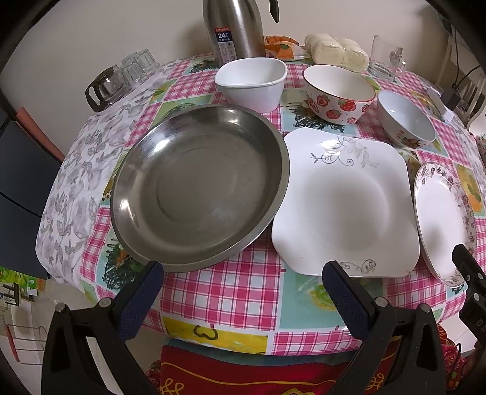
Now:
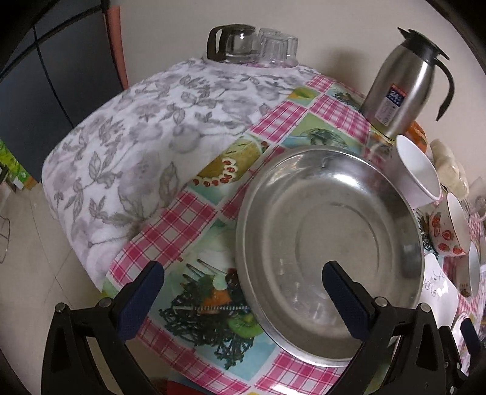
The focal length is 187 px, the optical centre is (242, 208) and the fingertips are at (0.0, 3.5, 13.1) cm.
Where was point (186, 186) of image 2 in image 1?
[100, 205]
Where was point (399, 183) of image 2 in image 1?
[235, 99]
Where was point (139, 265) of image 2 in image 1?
[90, 260]
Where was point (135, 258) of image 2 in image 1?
[87, 258]
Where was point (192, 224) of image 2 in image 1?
[106, 223]
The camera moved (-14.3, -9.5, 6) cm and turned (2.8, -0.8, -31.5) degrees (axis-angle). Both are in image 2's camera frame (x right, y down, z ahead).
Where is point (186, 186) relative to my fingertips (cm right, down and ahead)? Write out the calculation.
Same point in image 1: (100, 205)
Lens distortion: too large to triangulate
Depth ≈ 19.7 cm
Right of the camera ≈ -6.1 cm
Down from the camera ≈ -2.4 cm
From the fingertips = (right, down, depth) − fingertips = (-6.1, -2.4, 19.7) − (0.0, 3.5, 13.1) = (-6.1, -5.9, 6.6) cm
Between the fingers? no
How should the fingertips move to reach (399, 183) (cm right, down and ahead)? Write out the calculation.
Same point in image 1: (235, 99)
Lens distortion: too large to triangulate
Depth ≈ 18.6 cm
Right of the camera ≈ 21.5 cm
Down from the camera ≈ -3.5 cm
From the fingertips = (right, down, depth) − fingertips = (21.5, -3.5, 18.6) − (0.0, 3.5, 13.1) = (21.5, -7.0, 5.5) cm
Between the fingers? no
